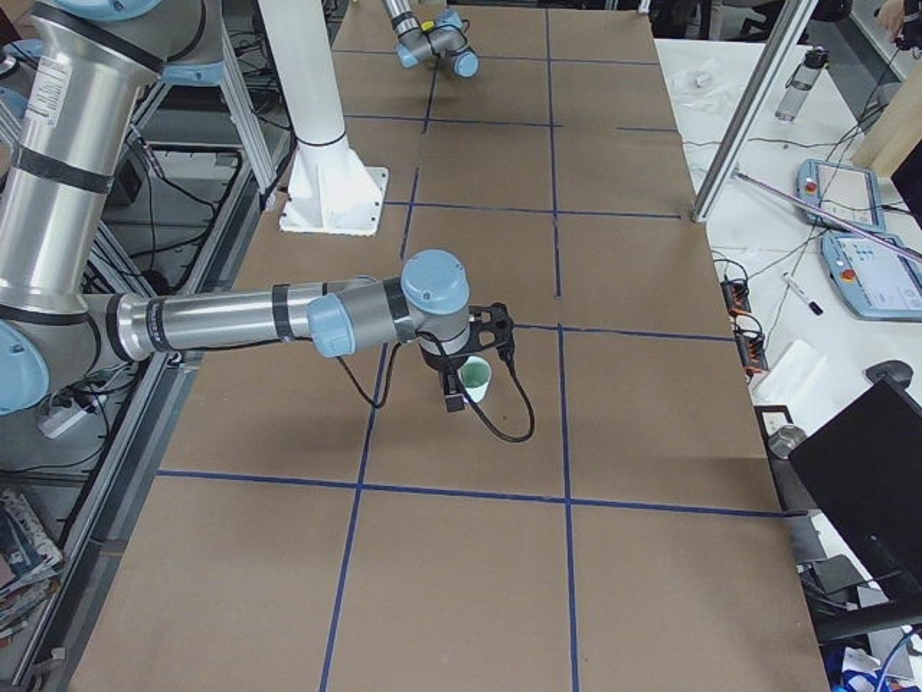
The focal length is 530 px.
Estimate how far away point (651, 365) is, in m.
1.184
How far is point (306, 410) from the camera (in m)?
1.118
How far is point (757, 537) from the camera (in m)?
0.968
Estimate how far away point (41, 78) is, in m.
0.525
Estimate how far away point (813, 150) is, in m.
1.795
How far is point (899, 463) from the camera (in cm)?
76.4
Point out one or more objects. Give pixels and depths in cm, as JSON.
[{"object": "long reacher grabber stick", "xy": [870, 232], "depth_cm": 152.2}, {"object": "clear water bottle", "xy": [801, 81], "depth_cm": 181.9}, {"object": "black monitor", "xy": [863, 466], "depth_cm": 82.4}, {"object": "aluminium frame post", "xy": [793, 25], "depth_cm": 101.6}, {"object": "white pedestal column with base", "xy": [333, 191], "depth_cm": 138.3}]
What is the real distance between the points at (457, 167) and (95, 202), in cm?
112.8
